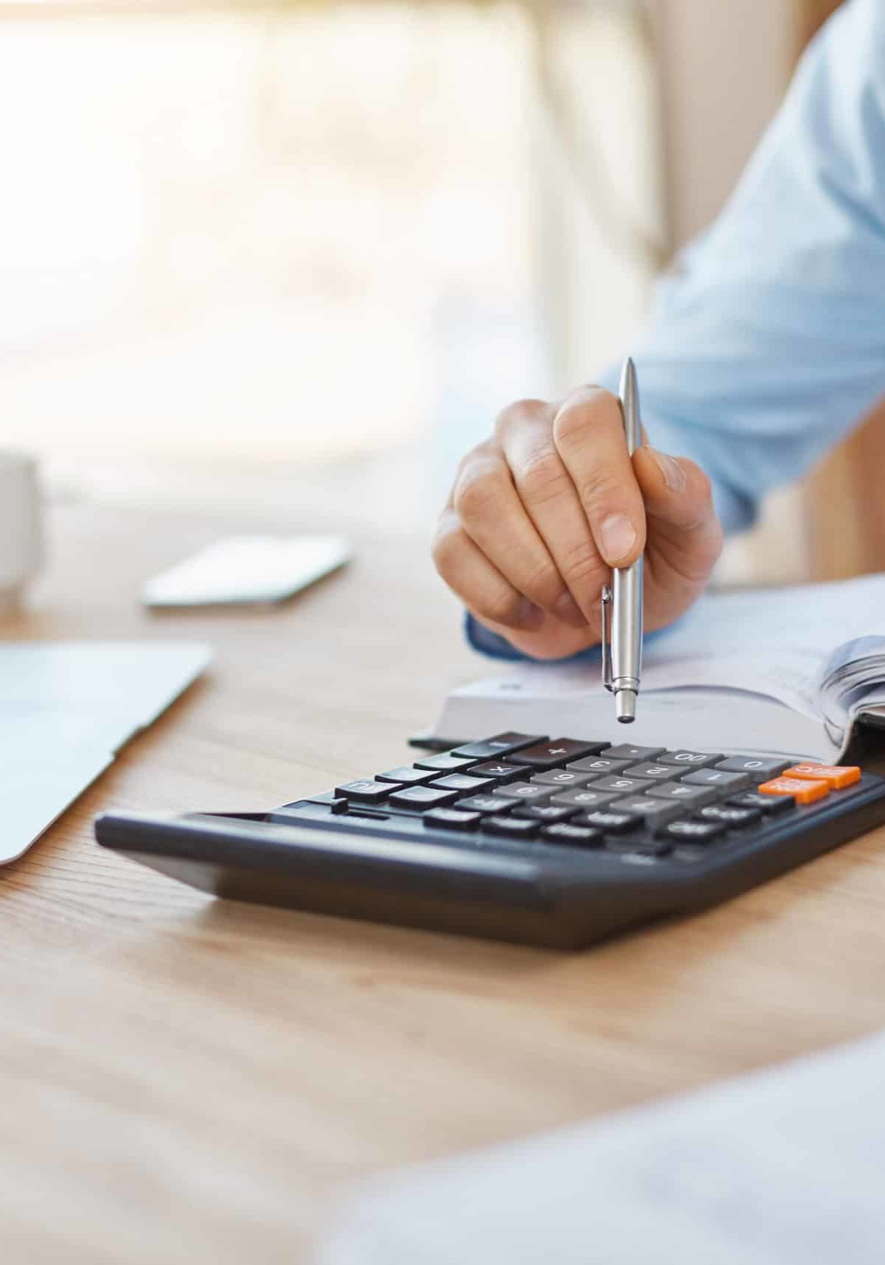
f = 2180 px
The span of the silver ballpoint pen along its longest direction is 5.1 inches.
From where the picture was taken, the silver ballpoint pen is about 30.8 inches away.
Lengthwise, the pen clip comes in at around 1.5 inches.
